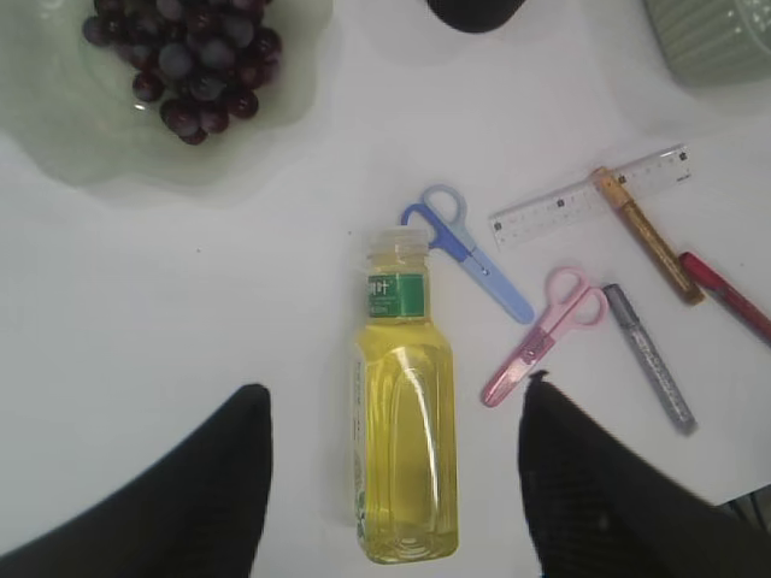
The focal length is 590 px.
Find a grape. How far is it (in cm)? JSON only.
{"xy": [175, 60], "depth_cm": 33.2}
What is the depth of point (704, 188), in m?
0.473
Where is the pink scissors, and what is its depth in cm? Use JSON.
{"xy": [560, 318], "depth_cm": 44.1}
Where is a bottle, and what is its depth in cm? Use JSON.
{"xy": [402, 366], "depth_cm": 36.1}
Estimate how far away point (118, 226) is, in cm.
39.2
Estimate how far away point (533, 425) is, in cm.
10.9
